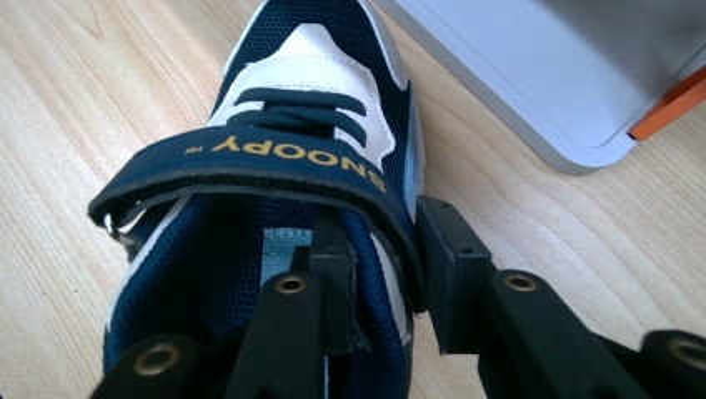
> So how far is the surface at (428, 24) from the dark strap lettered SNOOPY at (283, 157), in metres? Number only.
0.147
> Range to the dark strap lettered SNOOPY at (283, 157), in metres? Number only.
0.075
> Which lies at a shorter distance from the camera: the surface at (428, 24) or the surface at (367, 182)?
surface at (367, 182)
